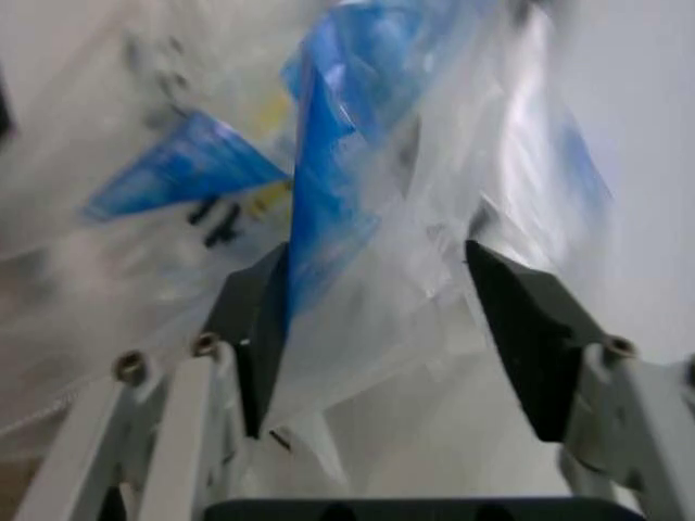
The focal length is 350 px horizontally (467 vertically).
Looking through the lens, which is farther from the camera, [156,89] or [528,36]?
[156,89]

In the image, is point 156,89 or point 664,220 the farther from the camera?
point 156,89

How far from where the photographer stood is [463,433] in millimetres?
267

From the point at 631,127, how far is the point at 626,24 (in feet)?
0.193

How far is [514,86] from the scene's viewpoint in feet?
0.792

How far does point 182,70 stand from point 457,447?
33.3 cm

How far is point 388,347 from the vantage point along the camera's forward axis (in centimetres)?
23.9

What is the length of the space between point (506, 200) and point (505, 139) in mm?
34

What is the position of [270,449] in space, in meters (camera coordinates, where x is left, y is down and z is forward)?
(0.050, 0.098, 0.245)

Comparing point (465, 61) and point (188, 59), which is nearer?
point (465, 61)

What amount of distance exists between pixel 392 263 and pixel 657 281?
18.2cm

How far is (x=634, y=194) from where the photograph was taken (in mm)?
245

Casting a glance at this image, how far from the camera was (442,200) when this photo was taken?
0.240 metres

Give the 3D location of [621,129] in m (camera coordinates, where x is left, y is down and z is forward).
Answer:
(-0.201, -0.072, 0.250)

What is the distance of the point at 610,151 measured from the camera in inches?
9.89

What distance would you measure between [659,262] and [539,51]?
0.446ft

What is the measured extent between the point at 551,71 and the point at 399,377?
0.211 metres

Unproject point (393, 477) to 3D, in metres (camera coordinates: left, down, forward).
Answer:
(-0.040, 0.128, 0.279)

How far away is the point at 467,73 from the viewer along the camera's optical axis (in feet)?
0.826

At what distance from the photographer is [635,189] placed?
9.63 inches

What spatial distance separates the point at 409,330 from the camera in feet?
0.780
